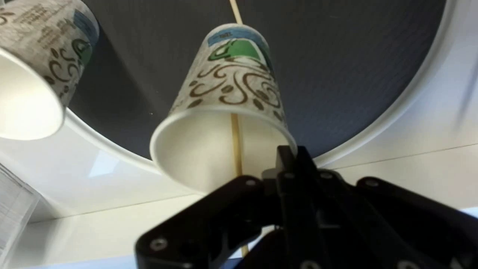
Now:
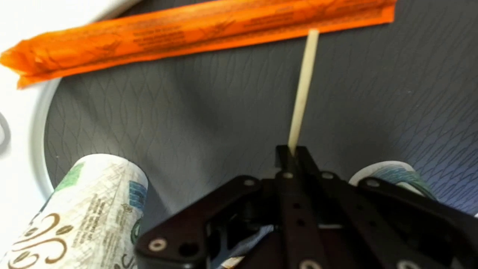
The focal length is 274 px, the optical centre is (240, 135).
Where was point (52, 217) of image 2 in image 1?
out of view
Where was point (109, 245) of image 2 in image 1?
[47, 34]
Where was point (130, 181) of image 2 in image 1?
[76, 10]
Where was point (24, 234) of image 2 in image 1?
out of view
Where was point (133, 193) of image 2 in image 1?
[78, 18]
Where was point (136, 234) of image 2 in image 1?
[81, 50]
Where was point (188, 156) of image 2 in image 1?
out of view
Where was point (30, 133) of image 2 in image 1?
out of view
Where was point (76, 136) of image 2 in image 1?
out of view
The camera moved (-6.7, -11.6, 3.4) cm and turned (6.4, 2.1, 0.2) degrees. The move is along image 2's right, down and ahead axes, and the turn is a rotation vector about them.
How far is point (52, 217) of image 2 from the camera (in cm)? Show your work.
In image 1: out of view, so can't triangulate
Depth ~ 16.3 cm
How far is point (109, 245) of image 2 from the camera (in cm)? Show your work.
In image 1: (47, 34)
Lens distortion: small
Corrected for the turn = (47, 34) rotated by (-6.4, -2.1, -0.2) degrees = (38, 66)
Parallax in y = 66 - 245 = -179 px
Pixels from centre = 66 - 135 = -69 px
Depth = (focal length * move down - pixels from centre * move ahead) / parallax = (274 * (-11.6) - (-69) * 3.4) / (-179) = (-3178.4 - (-234.6)) / (-179) = -2943.8 / (-179) = 16.4 cm
